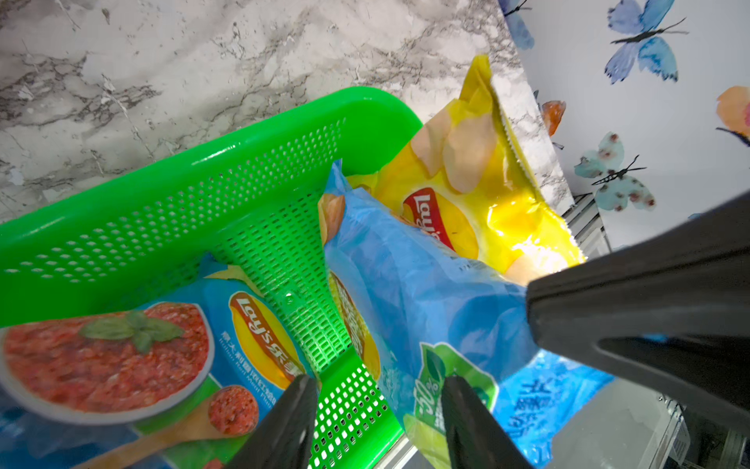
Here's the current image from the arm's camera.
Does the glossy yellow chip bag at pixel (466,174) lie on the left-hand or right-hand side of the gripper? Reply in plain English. Right, no doubt.
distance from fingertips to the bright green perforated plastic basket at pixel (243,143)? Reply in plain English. My estimate: 18.2 cm.
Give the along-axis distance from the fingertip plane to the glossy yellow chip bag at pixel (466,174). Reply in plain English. Approximately 8.2 cm.
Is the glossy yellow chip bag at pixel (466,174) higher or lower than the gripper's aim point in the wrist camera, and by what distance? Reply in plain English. That's 5.2 cm up, gripper frame.
